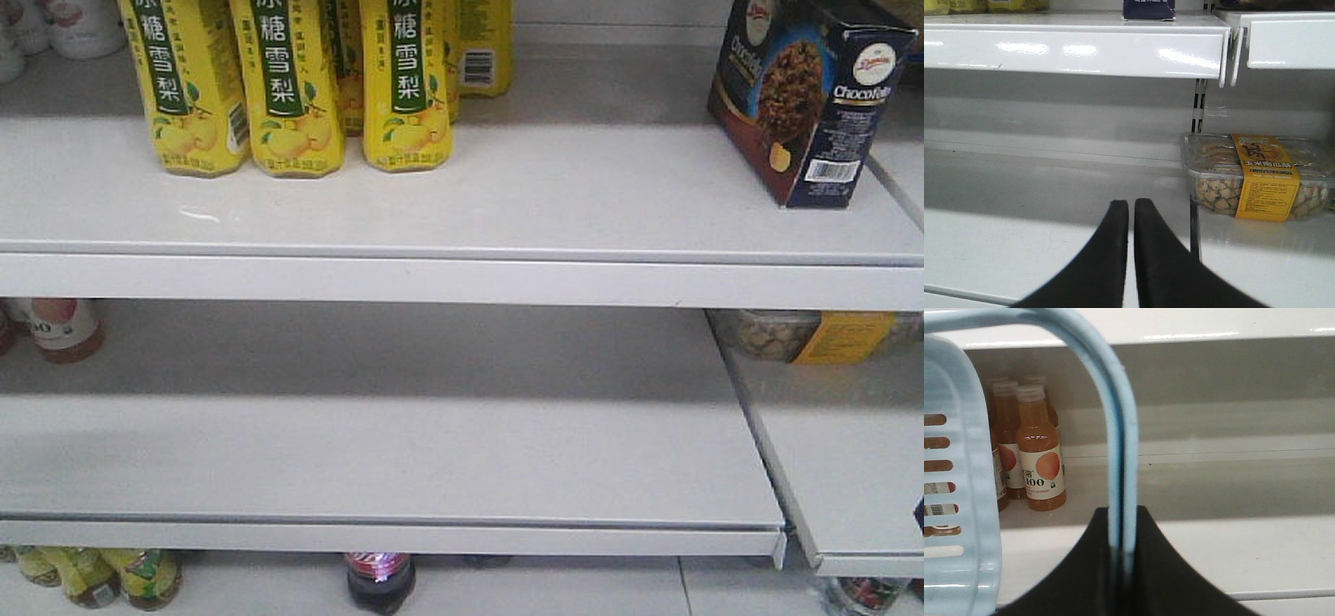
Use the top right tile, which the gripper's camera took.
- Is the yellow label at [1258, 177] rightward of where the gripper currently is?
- Yes.
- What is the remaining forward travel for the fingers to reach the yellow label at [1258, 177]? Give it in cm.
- Approx. 28.8 cm.
